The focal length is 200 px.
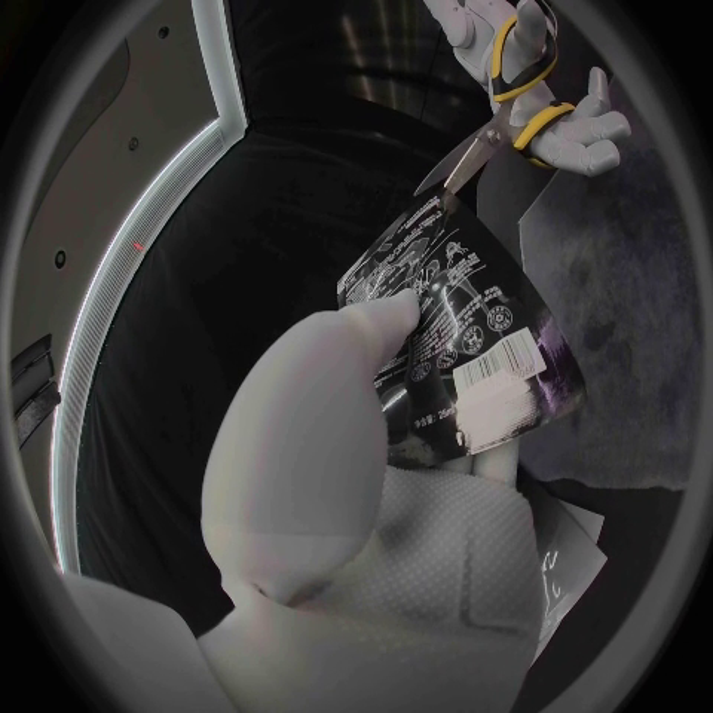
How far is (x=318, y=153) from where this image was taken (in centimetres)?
95.0

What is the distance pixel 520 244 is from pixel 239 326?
0.846 m

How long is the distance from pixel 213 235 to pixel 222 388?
658 mm

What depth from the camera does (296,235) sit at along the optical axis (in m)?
0.795

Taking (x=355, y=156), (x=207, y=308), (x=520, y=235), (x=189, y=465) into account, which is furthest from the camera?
(x=355, y=156)

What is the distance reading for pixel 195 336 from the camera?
672 mm

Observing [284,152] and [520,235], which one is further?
[284,152]

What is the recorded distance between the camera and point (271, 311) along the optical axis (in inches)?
27.86

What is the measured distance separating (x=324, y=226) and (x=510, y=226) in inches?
28.68

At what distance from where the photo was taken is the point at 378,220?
82.3 centimetres

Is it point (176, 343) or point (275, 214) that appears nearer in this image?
point (176, 343)

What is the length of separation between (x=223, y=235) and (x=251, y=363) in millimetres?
601

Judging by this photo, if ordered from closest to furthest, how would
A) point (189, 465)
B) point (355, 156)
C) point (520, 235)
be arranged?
point (520, 235)
point (189, 465)
point (355, 156)

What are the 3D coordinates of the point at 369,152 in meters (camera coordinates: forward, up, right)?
(0.918, 0.938, 0.068)

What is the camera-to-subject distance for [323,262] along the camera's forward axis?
764 millimetres

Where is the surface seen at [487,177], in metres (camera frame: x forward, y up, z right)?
(0.447, 0.448, 0.406)

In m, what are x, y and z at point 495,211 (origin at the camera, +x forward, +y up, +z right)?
(0.366, 0.281, 0.333)

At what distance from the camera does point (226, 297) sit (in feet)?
2.352

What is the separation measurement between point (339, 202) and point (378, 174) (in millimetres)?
273

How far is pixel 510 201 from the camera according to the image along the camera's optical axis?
0.299 metres

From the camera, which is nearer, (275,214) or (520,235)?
(520,235)

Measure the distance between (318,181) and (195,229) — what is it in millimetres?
716

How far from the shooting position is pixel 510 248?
28.2cm
